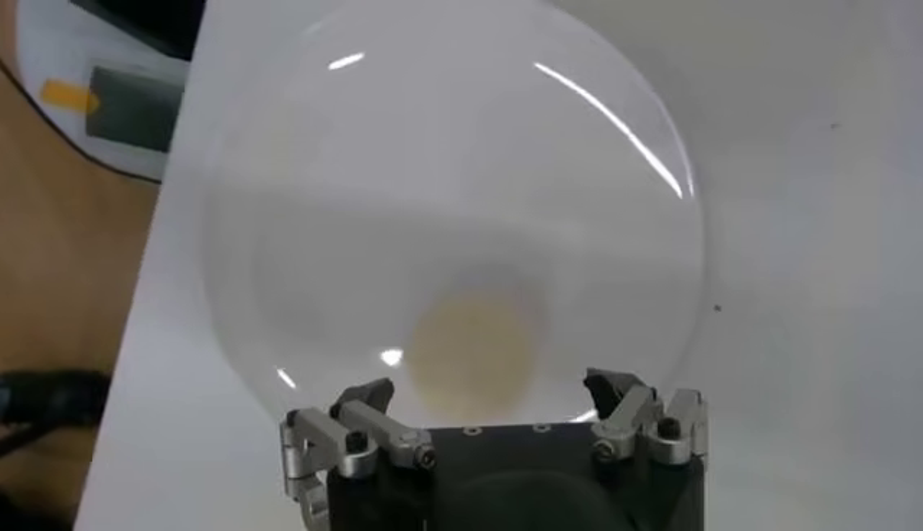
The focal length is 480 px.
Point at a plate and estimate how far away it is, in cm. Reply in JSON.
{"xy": [453, 214], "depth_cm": 31.3}
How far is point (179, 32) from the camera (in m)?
0.759
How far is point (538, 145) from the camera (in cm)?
31.4
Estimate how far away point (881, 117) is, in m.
0.330
